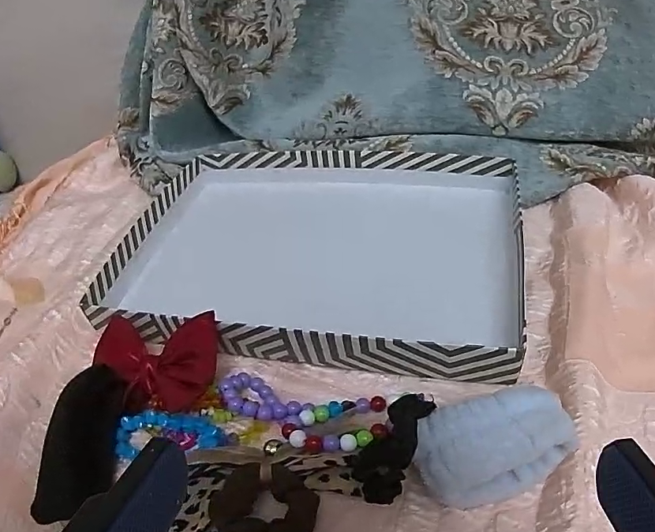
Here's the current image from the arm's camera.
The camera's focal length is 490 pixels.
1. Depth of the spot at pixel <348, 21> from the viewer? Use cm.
48.6
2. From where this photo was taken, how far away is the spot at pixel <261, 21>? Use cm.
52.5
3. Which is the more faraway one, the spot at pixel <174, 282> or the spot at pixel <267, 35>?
spot at pixel <267, 35>
